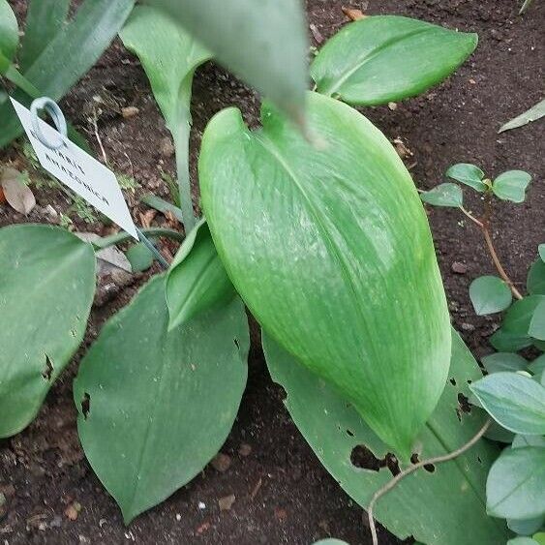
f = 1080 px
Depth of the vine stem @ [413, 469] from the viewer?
574 millimeters
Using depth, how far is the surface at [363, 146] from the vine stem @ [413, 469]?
173 millimeters
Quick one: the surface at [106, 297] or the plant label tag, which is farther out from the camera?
the surface at [106, 297]
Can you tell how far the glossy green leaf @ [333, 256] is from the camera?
522 millimeters
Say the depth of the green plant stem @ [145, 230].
645 millimeters
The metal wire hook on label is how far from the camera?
558 millimeters
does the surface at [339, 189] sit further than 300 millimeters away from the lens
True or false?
true
